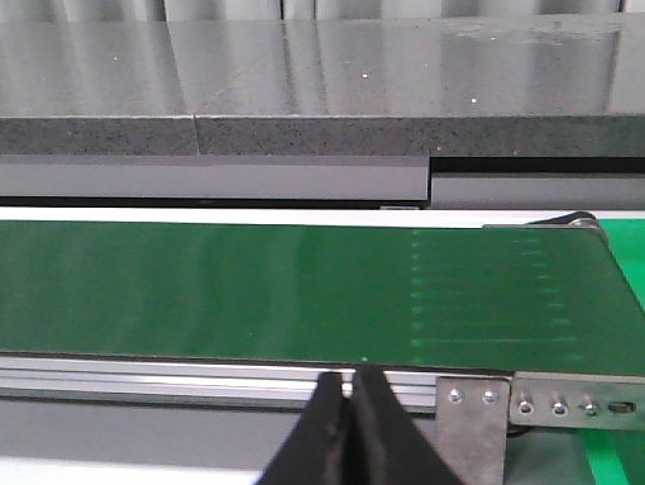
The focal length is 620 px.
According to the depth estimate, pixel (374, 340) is thirty-one centimetres from the camera.
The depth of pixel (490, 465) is thirty-one centimetres.
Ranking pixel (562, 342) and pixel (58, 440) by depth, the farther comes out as pixel (58, 440).
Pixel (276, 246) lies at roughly forty-one centimetres from the camera.
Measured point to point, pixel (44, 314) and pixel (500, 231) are twenty-eight centimetres apart.
